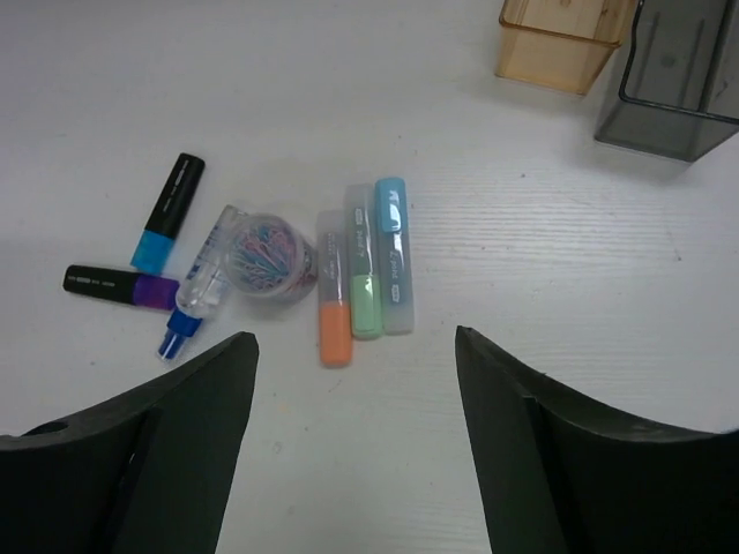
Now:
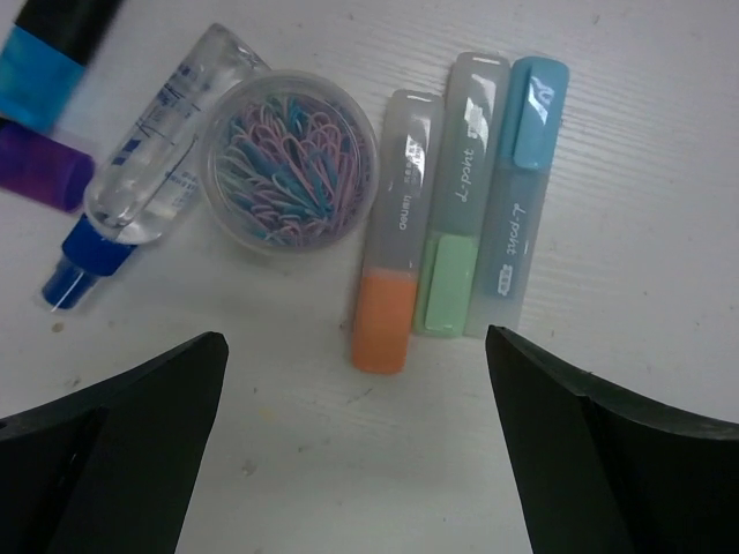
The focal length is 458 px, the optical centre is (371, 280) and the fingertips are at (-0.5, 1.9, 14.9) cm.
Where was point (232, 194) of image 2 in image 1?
[240, 275]
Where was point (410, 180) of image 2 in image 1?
[331, 253]
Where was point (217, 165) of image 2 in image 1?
[231, 263]
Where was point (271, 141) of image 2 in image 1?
[253, 246]
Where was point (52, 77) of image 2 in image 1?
[160, 248]
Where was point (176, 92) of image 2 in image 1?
[213, 239]
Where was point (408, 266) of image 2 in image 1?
[338, 297]
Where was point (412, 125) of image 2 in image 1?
[329, 226]
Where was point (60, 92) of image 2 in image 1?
[164, 254]
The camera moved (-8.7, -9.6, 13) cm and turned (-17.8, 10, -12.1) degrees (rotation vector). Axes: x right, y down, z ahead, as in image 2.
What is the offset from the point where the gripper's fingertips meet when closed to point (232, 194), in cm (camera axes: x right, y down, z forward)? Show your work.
In image 1: (240, 275)
Lens distortion: small
With the camera's turn undone = (240, 275) rotated by (17.8, -10, 12.1) degrees = (157, 81)
Disparity in y = 81 − 194 = -113 px
Pixels from centre = 81 − 280 = -199 px
Depth = (focal length × move down − pixels from centre × move ahead) ÷ disparity = (458 × (-9.6) − (-199) × 13) ÷ (-113) = (-4396.8 − (-2587)) ÷ (-113) = -1809.8 ÷ (-113) = 16.0 cm
Right of the camera = (x − centre x) × depth ÷ focal length = (232 − 371) × 16.0 ÷ 458 = -4.9 cm
Down from the camera = (y − centre y) × depth ÷ focal length = (194 − 280) × 16.0 ÷ 458 = -3.0 cm
From the fingertips = (right, down, depth) − fingertips = (-4.9, -3.0, 16.0) − (-0.5, 1.9, 14.9) = (-4.4, -4.9, 1.1) cm
Between the fingers? no
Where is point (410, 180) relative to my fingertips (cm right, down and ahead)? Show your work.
In image 1: (331, 253)
Lens distortion: small
With the camera's turn undone = (331, 253) rotated by (17.8, -10, 12.1) degrees = (266, 82)
Disparity in x = 266 − 410 = -144 px
Pixels from centre = 266 − 371 = -105 px
Depth = (focal length × move right − pixels from centre × move ahead) ÷ disparity = (458 × (-8.7) − (-105) × 13) ÷ (-144) = (-3984.6 − (-1365)) ÷ (-144) = -2619.6 ÷ (-144) = 18.2 cm
Right of the camera = (x − centre x) × depth ÷ focal length = (410 − 371) × 18.2 ÷ 458 = 1.5 cm
Down from the camera = (y − centre y) × depth ÷ focal length = (180 − 280) × 18.2 ÷ 458 = -4.0 cm
From the fingertips = (right, down, depth) − fingertips = (1.5, -4.0, 18.2) − (-0.5, 1.9, 14.9) = (2.0, -5.9, 3.3) cm
Between the fingers? no
